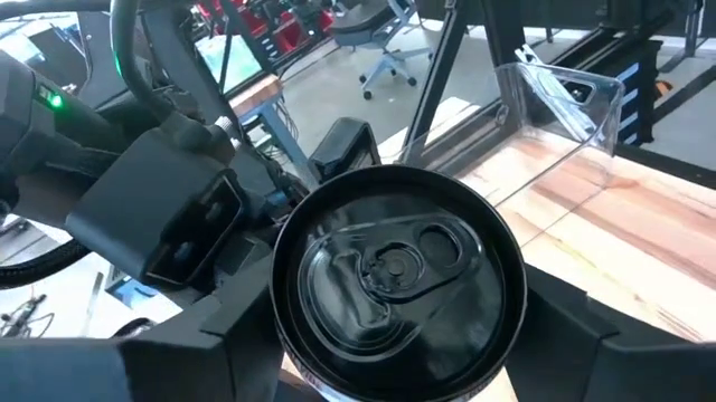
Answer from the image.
Question: Under 490 mm from the camera, pixel (x=586, y=235)?
Answer: Yes.

Question: Under 100 mm from the camera, pixel (x=482, y=304)?
Answer: Yes.

Question: Under 900 mm from the camera, pixel (x=675, y=189)?
Answer: Yes.

Question: Under 200 mm from the camera, pixel (x=687, y=250)?
Answer: No.

Question: Under 980 mm from the camera, pixel (x=676, y=74)?
Answer: No.

